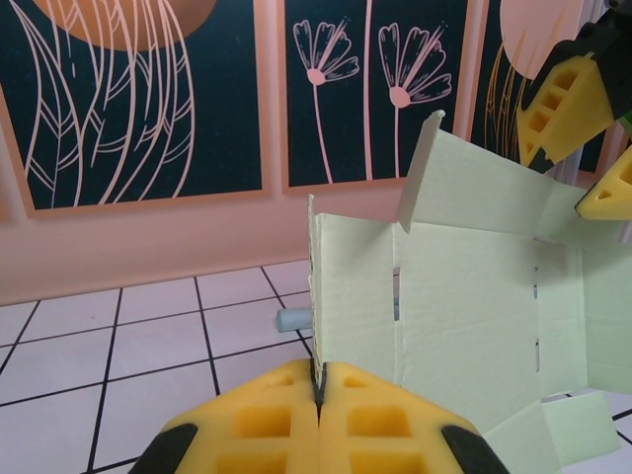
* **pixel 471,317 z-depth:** 0.184 m.
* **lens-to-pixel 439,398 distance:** 0.166 m.
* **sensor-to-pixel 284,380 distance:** 0.081 m.
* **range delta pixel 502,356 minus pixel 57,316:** -0.274 m.
